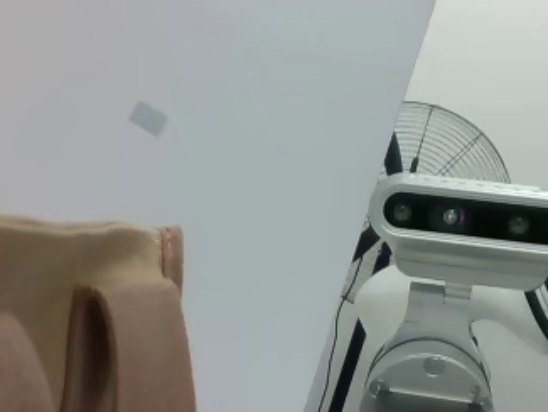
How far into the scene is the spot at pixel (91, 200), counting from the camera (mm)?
878 mm
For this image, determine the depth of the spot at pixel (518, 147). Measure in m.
1.796 m
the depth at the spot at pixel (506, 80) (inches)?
70.7 in
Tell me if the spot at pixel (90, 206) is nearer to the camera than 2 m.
yep
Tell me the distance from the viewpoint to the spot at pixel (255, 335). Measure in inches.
34.0 in
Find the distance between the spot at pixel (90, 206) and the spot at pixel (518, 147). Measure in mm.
1091 mm
